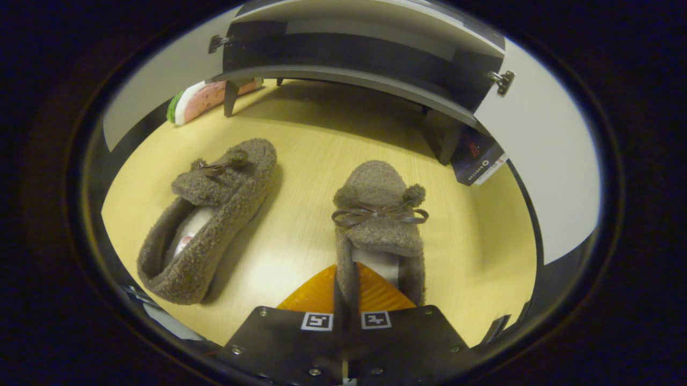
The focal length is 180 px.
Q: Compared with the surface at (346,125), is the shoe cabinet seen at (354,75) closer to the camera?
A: Yes.
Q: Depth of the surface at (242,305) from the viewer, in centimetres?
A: Approx. 11.1 centimetres.
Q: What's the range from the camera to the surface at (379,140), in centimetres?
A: Approx. 29.3 centimetres.
